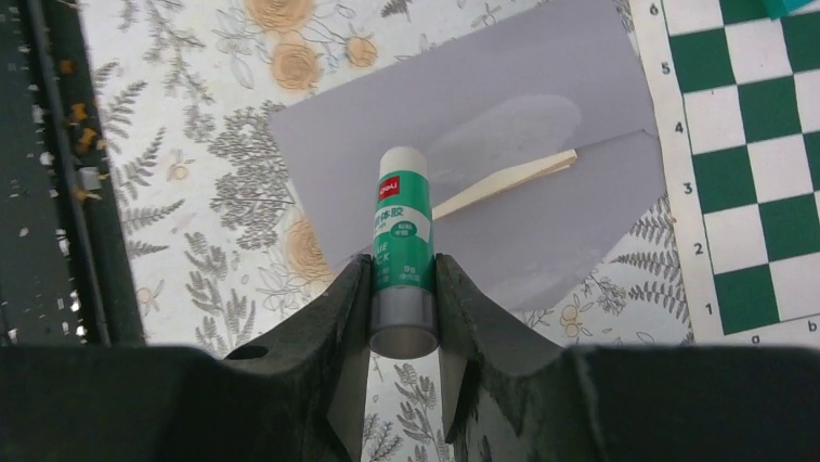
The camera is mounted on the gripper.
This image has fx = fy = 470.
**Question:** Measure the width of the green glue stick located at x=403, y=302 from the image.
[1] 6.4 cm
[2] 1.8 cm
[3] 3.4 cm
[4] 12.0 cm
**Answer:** 2

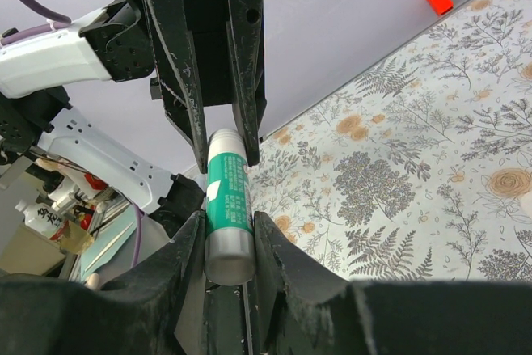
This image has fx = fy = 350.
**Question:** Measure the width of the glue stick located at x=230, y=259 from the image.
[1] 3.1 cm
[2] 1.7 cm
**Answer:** 2

